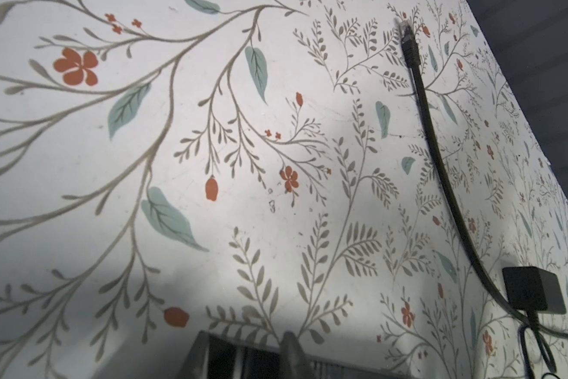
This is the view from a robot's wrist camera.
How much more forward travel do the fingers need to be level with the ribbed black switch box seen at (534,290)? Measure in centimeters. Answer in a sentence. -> The ribbed black switch box is 12 centimetres ahead.
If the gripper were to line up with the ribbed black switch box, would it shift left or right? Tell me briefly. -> Should be right.
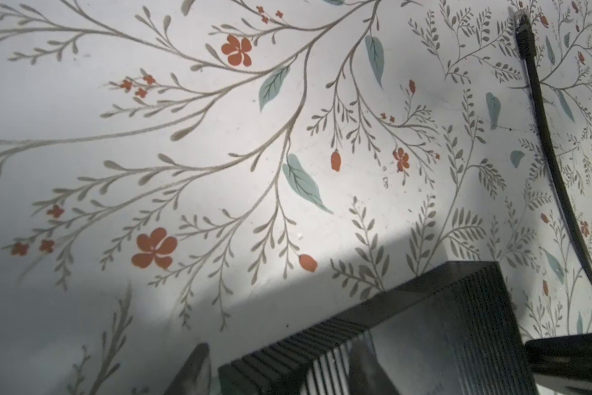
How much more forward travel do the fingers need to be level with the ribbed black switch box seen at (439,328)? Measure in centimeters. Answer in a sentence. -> The ribbed black switch box is 3 centimetres ahead.
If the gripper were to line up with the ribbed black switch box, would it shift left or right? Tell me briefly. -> Should be right.
